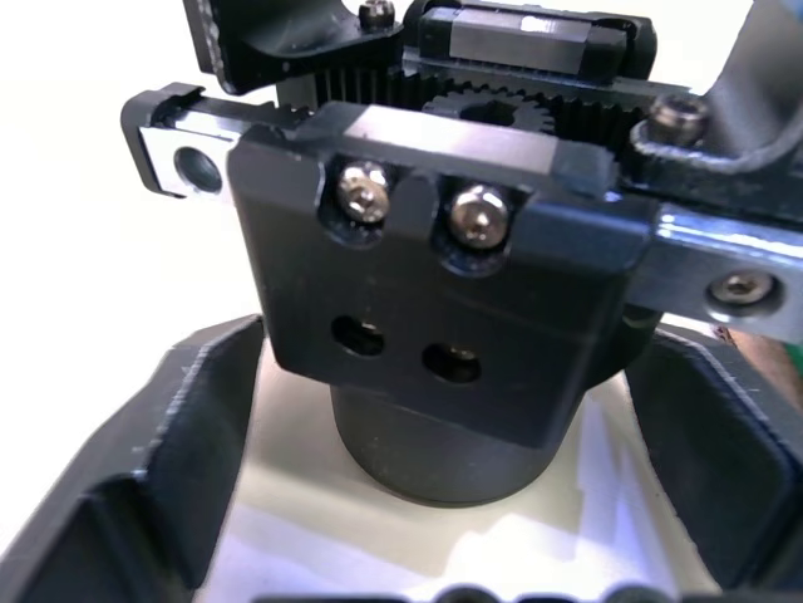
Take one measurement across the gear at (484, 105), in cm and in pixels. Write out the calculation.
Physical size ≈ 1.5 cm
Edge pixels: (435, 97), (551, 117)
Apparent size = √((551 − 435)² + (117 − 97)²) = 118 px
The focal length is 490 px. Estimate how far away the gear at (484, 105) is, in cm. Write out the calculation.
Depth = focal length × physical size / apparent size = 490 × 1.5 / 118 = 6.2 cm
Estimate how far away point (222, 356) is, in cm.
7.3
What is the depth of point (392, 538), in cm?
8.5
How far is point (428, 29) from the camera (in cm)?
6.9
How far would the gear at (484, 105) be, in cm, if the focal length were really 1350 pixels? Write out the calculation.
Depth = focal length × physical size / apparent size = 1350 × 1.5 / 118 = 17.2 cm
